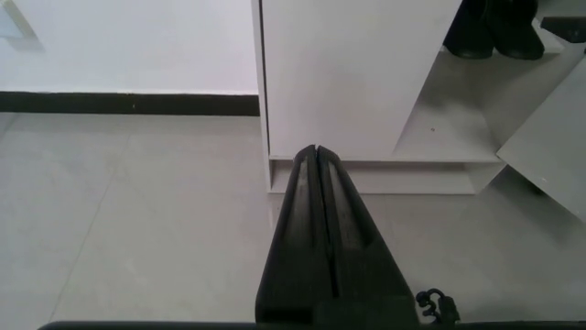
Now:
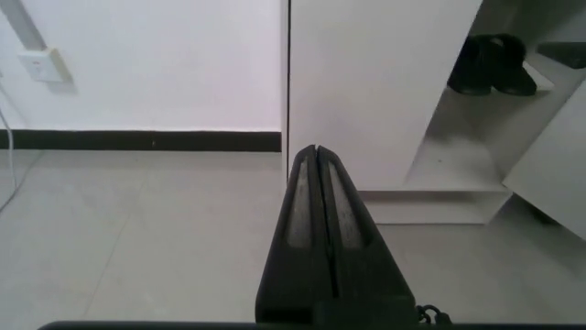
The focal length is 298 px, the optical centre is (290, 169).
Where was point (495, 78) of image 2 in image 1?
[499, 38]
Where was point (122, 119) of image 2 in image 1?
[97, 81]
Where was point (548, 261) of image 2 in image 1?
[536, 233]
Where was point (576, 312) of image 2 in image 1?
[556, 282]
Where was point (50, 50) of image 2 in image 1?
[4, 2]
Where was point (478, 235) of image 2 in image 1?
[468, 205]
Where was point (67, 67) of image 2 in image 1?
[27, 20]
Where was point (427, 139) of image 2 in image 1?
[419, 107]
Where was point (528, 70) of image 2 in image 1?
[537, 29]
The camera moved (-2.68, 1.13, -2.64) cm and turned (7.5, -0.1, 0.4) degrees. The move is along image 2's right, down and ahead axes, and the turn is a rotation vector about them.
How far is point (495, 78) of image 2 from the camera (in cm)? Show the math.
Match in image 1: (499, 38)
Lens distortion: small
Without the rotation = (499, 38) rotated by (-7.5, 0.1, -0.4) degrees = (489, 81)
Disparity in x = 489 − 495 = -6 px, too small to triangulate
Depth by eye ≈ 42.1 cm
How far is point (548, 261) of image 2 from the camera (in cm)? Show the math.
Match in image 1: (536, 233)
Lens distortion: too large to triangulate
Depth by eye ≈ 55.8 cm
